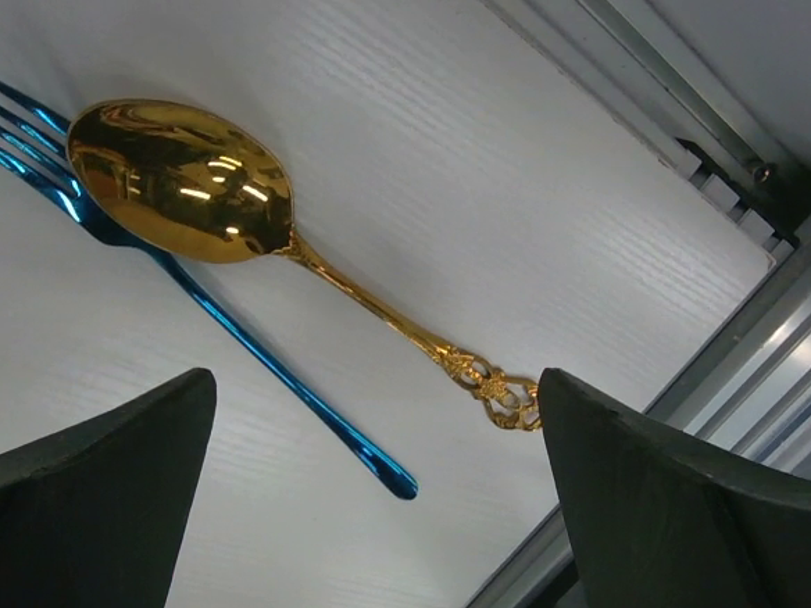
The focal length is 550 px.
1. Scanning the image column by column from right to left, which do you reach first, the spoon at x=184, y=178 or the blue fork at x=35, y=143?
the spoon
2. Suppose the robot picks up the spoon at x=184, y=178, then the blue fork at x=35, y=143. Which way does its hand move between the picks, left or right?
left
